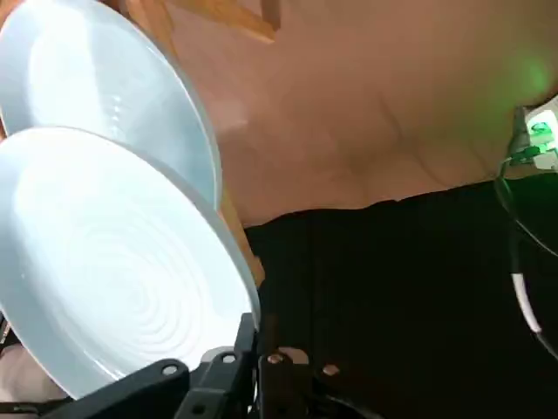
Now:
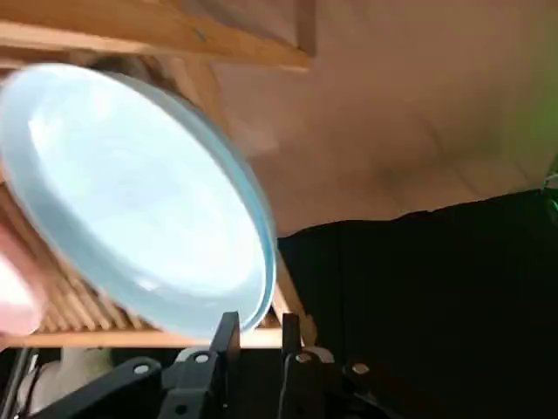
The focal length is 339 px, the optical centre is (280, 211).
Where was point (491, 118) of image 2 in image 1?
[446, 102]
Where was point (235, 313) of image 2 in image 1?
on the gripper
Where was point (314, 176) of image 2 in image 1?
[284, 159]
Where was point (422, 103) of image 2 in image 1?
[382, 84]
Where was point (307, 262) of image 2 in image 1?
[279, 249]
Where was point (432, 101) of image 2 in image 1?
[391, 82]
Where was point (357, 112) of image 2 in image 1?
[322, 90]
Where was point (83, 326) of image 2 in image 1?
hidden
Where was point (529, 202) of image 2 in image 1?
[487, 193]
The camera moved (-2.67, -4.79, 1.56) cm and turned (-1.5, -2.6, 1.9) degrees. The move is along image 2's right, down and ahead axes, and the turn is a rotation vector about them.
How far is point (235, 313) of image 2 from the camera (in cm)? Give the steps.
In image 1: it moves with the camera, so can't triangulate
Depth ≈ 14.5 cm
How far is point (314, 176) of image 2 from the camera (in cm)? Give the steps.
In image 1: (284, 159)
Lens distortion: small
Without the rotation = (284, 159) rotated by (1.5, 2.6, -1.9) degrees = (298, 149)
Shift in y = 149 - 176 = -27 px
Pixels from centre = 149 - 211 = -62 px
Depth = (focal length × move down - pixels from centre × move ahead) / shift = (339 × (-4.79) - (-62) × 1.56) / (-27) = (-1623.81 - (-96.72)) / (-27) = -1527.09 / (-27) = 56.6 cm
